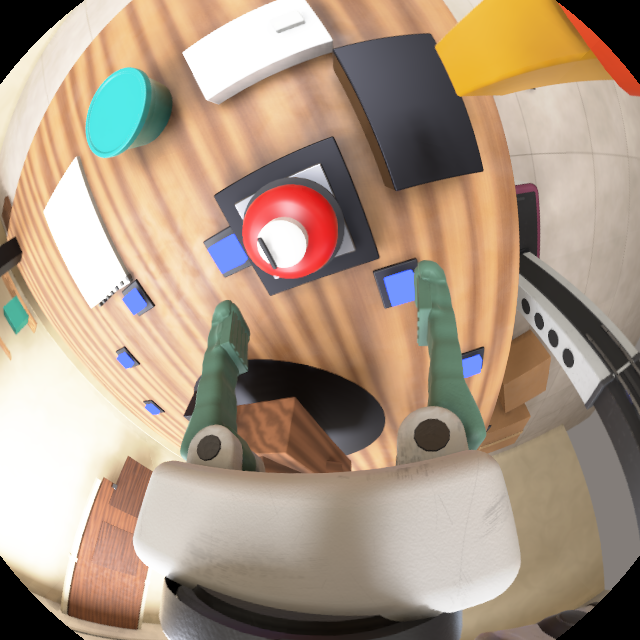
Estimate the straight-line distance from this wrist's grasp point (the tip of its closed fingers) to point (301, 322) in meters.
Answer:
0.190

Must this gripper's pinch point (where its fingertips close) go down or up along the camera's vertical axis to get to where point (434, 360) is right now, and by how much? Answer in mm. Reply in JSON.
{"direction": "down", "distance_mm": 25}

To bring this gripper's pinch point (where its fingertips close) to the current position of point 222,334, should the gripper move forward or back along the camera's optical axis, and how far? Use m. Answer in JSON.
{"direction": "back", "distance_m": 0.022}

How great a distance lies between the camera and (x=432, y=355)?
0.075m

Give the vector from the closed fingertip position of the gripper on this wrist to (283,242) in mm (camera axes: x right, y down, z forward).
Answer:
(-28, -42, 21)

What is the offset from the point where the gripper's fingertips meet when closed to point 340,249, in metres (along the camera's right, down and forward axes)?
(0.017, -0.056, 0.086)

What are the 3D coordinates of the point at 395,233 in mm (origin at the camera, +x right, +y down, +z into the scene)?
(83, -95, 242)

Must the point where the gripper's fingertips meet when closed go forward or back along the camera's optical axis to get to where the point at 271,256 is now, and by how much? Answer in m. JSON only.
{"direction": "forward", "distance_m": 0.024}

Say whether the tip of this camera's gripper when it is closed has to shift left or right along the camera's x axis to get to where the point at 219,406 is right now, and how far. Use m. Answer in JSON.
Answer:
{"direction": "left", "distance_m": 0.041}

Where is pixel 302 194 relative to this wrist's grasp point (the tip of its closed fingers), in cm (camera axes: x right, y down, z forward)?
(-1.6, -8.0, 2.3)

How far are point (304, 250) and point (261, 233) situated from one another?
0.033m

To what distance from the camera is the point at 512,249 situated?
0.230 metres

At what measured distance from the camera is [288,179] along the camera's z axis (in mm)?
172

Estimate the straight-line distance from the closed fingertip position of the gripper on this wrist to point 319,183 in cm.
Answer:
11.9

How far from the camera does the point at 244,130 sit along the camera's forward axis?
0.598 feet

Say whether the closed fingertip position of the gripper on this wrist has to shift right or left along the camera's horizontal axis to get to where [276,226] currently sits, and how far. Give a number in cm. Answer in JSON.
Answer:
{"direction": "left", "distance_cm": 3.2}

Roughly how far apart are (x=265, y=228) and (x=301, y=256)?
0.033 meters

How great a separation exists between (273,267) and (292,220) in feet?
0.119

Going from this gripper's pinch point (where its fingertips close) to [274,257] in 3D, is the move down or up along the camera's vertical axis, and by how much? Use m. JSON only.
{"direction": "up", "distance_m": 0.033}

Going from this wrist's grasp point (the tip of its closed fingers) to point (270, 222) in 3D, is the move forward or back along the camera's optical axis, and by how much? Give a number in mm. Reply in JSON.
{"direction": "forward", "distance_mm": 19}
